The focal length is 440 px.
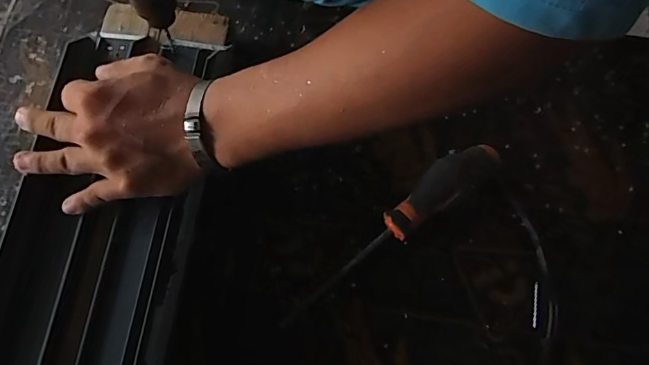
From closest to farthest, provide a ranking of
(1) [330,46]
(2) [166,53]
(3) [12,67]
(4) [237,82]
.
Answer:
(1) [330,46]
(4) [237,82]
(2) [166,53]
(3) [12,67]

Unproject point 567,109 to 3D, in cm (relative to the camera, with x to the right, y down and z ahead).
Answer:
(21.7, -6.5, 39.8)

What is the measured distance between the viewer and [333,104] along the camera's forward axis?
0.808 ft

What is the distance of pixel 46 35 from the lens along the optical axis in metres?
0.435

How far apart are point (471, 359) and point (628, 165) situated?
0.704ft

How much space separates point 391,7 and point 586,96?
26.6 centimetres

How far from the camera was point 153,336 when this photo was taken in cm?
31.2

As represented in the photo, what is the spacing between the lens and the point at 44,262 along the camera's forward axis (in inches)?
12.79

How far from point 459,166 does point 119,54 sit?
0.292 metres

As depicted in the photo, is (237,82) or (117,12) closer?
(237,82)

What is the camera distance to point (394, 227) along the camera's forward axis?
352mm

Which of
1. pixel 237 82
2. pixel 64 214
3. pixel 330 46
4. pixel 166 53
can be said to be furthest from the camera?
pixel 166 53

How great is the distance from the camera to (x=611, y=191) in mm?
374

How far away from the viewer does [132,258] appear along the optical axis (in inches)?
12.75

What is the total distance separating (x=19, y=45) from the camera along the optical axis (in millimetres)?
432

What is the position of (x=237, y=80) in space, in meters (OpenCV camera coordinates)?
(-0.055, -0.065, 0.283)

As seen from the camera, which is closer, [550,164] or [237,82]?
[237,82]

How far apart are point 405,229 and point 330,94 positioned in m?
0.151

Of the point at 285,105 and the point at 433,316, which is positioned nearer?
the point at 285,105

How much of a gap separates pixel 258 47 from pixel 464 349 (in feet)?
1.064

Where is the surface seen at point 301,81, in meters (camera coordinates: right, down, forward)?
(-0.013, -0.057, 0.251)

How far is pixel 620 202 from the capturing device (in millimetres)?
374

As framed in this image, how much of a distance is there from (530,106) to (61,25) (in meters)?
0.453
